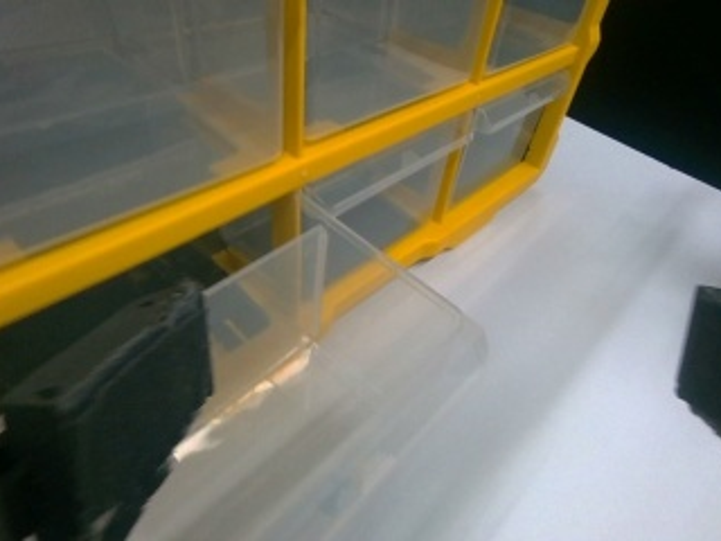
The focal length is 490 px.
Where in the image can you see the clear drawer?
(375,327)

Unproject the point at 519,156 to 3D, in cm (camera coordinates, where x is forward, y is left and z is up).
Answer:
(37.7, -12.6, 9.0)

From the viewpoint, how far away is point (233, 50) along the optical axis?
5.82 inches

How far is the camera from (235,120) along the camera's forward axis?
16.1 centimetres

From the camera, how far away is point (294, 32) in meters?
0.16

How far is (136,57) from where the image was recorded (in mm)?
131

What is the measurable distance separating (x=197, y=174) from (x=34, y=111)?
0.156 ft

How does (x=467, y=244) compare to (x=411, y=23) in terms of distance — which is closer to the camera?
(x=411, y=23)

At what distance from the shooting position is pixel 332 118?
0.19 meters

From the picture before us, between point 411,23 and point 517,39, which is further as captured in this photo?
point 517,39

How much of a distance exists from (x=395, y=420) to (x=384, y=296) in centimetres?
6.1

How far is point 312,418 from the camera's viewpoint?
24.0 cm

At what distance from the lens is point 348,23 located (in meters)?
0.17

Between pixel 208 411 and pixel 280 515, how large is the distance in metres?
0.12

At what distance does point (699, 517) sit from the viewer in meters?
0.22

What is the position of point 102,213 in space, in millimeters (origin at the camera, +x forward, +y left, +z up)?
(146, 74, 17)

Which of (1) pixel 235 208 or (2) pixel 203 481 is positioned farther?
(2) pixel 203 481

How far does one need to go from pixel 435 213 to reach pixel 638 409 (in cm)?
16.6
